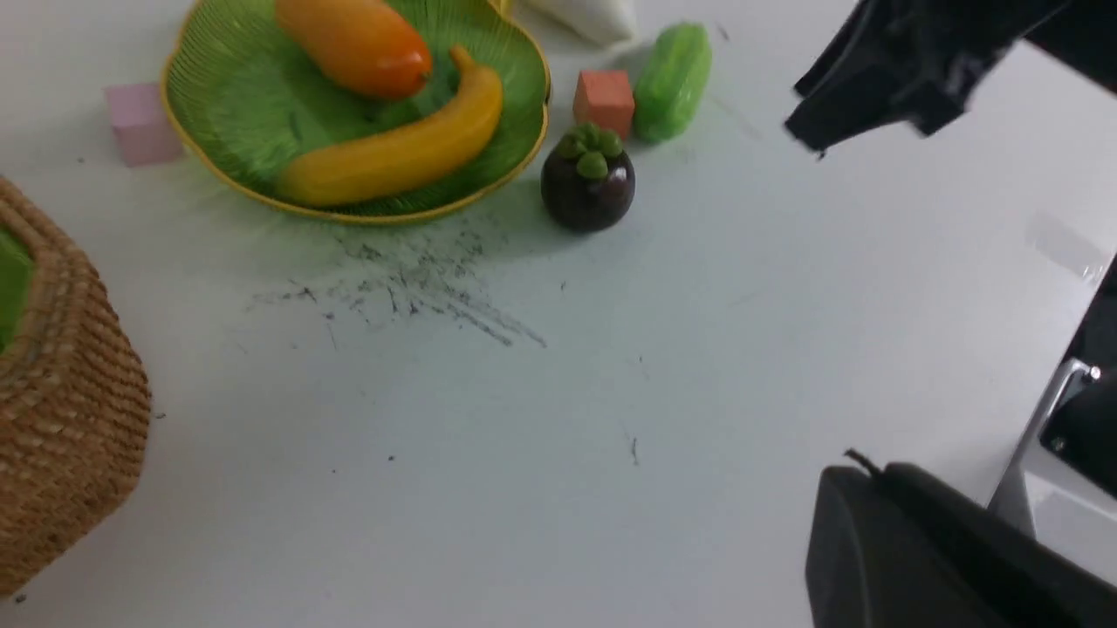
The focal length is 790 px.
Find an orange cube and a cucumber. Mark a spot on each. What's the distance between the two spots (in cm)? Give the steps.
Orange cube: at (603, 98), depth ≈ 52.5 cm
Cucumber: at (673, 81), depth ≈ 53.5 cm
Gap across the image ≈ 5.0 cm
Depth gap = 53.5 - 52.5 = 1.0 cm
Total distance = sqrt(gap across the image^2 + depth gap^2) = sqrt(5.0^2 + 1.0^2) = 5.1 cm
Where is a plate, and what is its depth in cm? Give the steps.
Location: (257, 110)
Opposite edges: (167, 112), (546, 112)
Apparent span = 546 - 167 = 379 px
Physical span ≈ 22.6 cm
Distance from the camera = focal length * physical span / apparent span = 790 * 22.6 / 379 = 47.1 cm
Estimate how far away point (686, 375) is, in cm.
46.1
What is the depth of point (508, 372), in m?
0.445
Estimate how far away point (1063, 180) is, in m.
0.615
